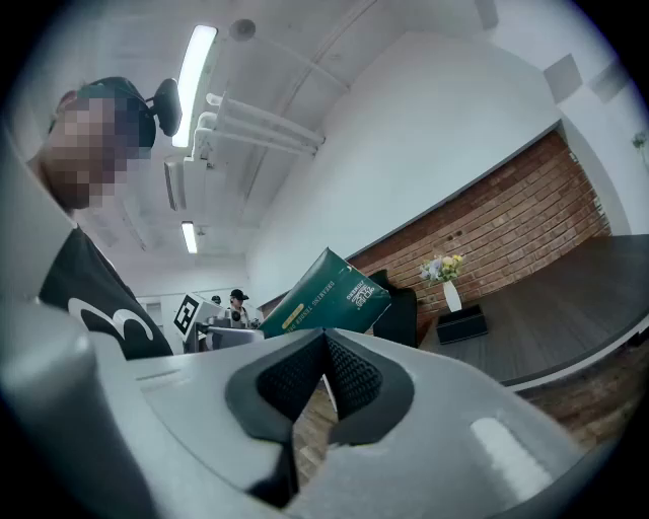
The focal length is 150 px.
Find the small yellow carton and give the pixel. No small yellow carton in view
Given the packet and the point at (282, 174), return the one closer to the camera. packet
